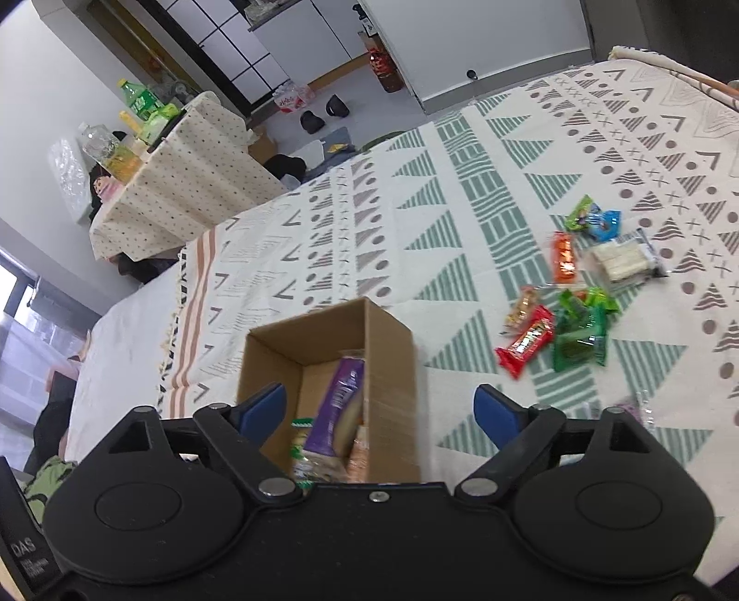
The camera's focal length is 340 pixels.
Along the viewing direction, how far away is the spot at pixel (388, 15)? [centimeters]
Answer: Its depth is about 103.3 cm.
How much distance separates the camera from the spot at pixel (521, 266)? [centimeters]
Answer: Approximately 34.9 cm.
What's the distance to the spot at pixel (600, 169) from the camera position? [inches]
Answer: Maybe 13.7 in.
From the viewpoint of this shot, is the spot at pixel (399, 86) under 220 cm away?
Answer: yes
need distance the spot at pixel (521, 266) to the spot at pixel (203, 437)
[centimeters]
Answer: Best guess: 34.6 cm.
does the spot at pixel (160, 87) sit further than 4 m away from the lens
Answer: no
